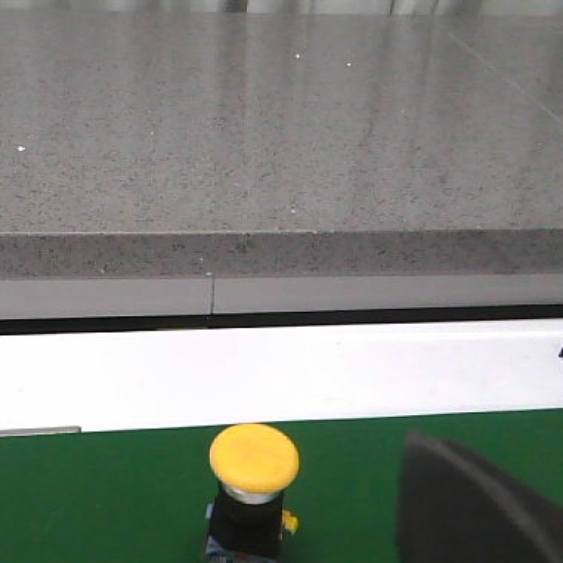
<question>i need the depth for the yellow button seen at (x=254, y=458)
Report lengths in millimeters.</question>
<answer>315 millimeters from the camera.</answer>
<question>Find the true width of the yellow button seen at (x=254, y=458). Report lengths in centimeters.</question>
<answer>Roughly 3.8 centimeters.</answer>
